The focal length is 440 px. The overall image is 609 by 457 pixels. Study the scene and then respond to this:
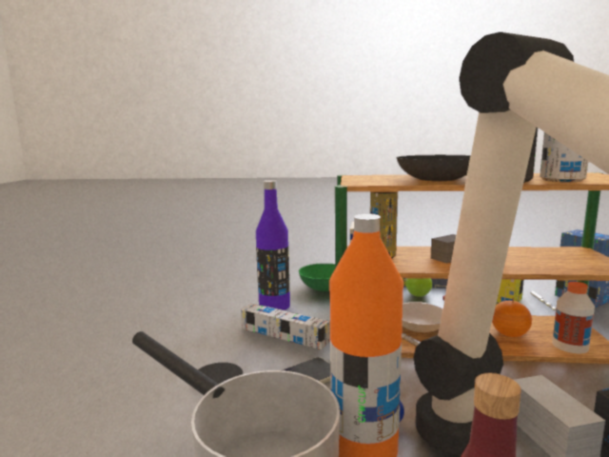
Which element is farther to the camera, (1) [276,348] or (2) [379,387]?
(1) [276,348]

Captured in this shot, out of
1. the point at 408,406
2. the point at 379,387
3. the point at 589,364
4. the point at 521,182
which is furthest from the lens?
the point at 589,364

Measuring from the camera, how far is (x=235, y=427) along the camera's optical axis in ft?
1.918

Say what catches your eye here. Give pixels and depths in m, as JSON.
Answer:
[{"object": "bottle", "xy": [272, 253], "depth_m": 0.983}, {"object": "bowl", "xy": [317, 272], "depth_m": 1.215}, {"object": "block", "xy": [558, 420], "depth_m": 0.539}]

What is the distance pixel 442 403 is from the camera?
57.7cm

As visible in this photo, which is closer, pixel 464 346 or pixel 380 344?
pixel 380 344

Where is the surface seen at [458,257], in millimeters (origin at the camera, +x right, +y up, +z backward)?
(184, -35, -523)

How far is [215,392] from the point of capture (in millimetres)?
550

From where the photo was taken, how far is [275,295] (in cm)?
100.6

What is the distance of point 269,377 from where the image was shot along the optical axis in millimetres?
590

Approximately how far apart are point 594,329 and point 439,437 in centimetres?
51.6

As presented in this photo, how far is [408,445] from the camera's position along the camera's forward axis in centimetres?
58.1

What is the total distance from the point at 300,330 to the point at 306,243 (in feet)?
2.583

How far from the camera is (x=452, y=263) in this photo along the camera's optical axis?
21.10 inches

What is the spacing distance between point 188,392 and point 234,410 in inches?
6.32

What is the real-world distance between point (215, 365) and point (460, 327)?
0.445 metres

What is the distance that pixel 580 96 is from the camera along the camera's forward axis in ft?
1.088

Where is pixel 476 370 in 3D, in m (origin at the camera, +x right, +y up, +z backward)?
(0.214, -0.177, -0.544)
